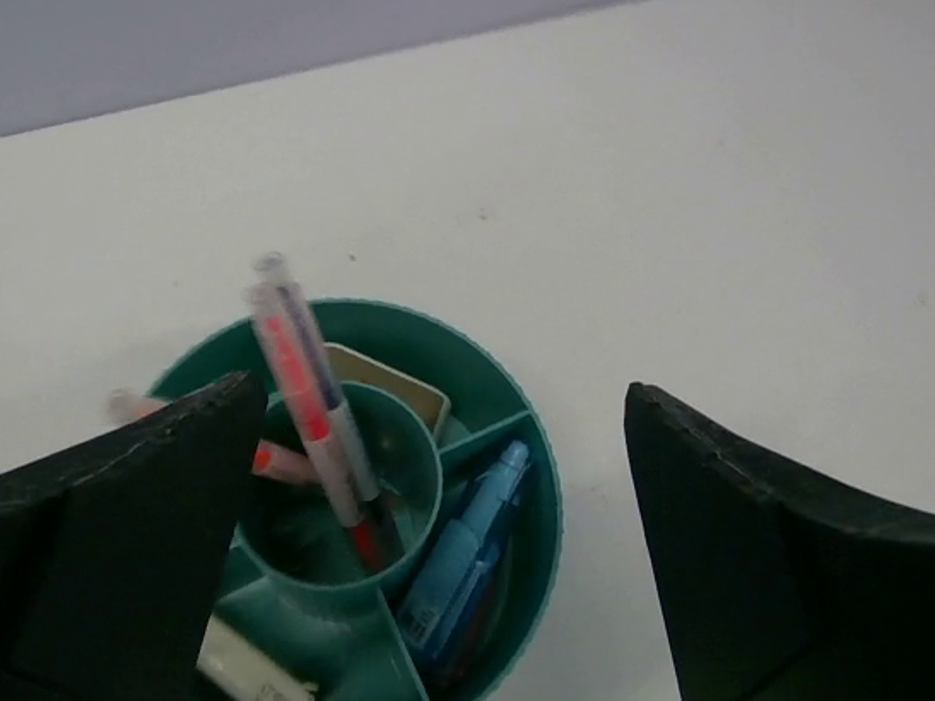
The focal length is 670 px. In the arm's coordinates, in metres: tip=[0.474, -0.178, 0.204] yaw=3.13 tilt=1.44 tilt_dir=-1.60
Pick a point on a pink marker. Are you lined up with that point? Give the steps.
Pink marker: at (282, 464)
Going straight down, the gripper lands at: (402, 522)
Gap right in the picture ≈ -0.039 m
Gap up in the picture ≈ 0.004 m
Picture right, in the arm's axes = (cos(yaw), sin(yaw)) = (cos(3.13), sin(3.13)) = (-1.000, 0.012)
Picture up, in the arm's axes = (-sin(yaw), cos(yaw)) = (-0.012, -1.000)
Move = gap right × picture right + gap up × picture up = -0.039 × (-1.000, 0.012) + 0.004 × (-0.012, -1.000) = (0.039, -0.004) m
Goal = tip + move = (0.474, -0.178) + (0.039, -0.004) = (0.513, -0.182) m
Length of the move = √(0.039² + (-0.004)²) = 0.039 m
Lined up (within 0.02 m)? 0.039 ≥ 0.02, so no
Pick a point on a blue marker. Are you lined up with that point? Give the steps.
Blue marker: at (445, 595)
Going straight down, the gripper lands at: (402, 522)
Gap right in the picture ≈ 0.017 m
Gap up in the picture ≈ -0.023 m
Picture right, in the arm's axes = (cos(yaw), sin(yaw)) = (cos(3.13), sin(3.13)) = (-1.000, 0.012)
Picture up, in the arm's axes = (-sin(yaw), cos(yaw)) = (-0.012, -1.000)
Move = gap right × picture right + gap up × picture up = 0.017 × (-1.000, 0.012) + (-0.023) × (-0.012, -1.000) = (-0.017, 0.023) m
Goal = tip + move = (0.474, -0.178) + (-0.017, 0.023) = (0.457, -0.155) m
Length of the move = √((-0.017)² + 0.023²) = 0.029 m
Lined up (within 0.02 m)? 0.029 ≥ 0.02, so no
